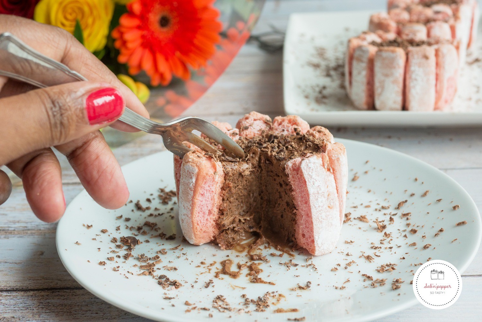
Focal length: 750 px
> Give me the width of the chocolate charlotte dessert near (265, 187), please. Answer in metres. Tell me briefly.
0.082 m, roughly.
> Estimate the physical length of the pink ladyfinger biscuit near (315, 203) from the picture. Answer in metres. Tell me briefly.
close to 0.046 m
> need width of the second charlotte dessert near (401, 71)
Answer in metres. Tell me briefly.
Around 0.072 m across.
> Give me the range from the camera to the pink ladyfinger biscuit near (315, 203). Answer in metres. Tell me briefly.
It's about 0.351 m away.
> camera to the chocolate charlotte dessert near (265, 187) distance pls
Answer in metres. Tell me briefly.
Maybe 0.379 m.
